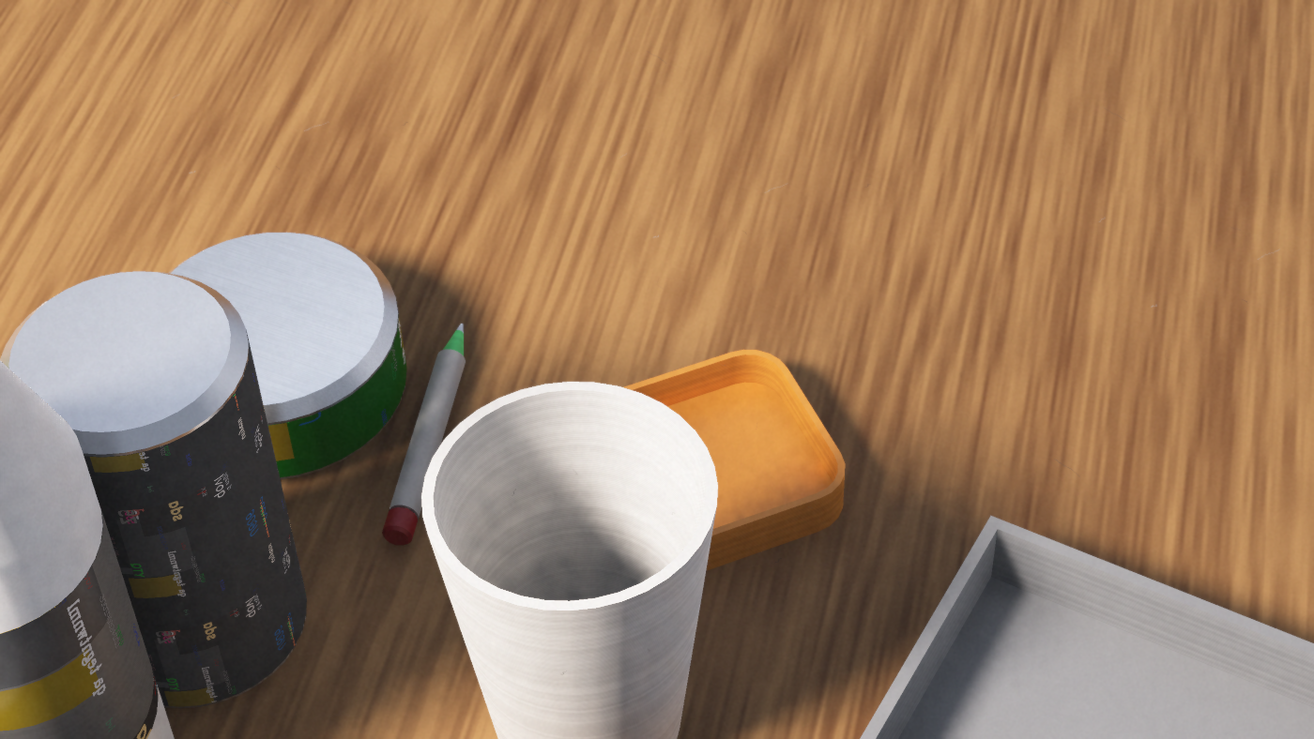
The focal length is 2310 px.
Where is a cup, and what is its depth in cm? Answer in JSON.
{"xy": [570, 535], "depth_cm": 65.5}
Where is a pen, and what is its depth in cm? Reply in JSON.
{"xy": [425, 441], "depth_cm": 73.3}
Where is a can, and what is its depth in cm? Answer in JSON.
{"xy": [175, 472], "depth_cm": 60.0}
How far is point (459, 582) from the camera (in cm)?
58.1
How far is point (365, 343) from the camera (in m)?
0.727
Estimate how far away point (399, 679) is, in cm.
68.3
